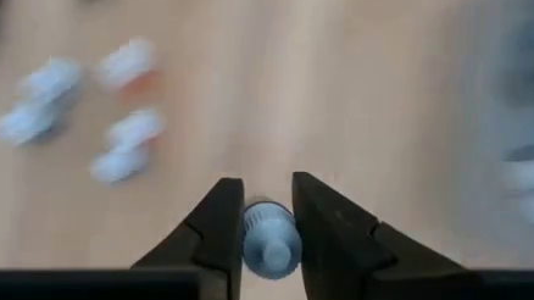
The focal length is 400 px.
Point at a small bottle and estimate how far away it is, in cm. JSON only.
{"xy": [271, 238], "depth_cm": 8.5}
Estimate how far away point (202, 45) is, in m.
0.261
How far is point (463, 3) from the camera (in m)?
0.279
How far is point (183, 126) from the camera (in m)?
0.253
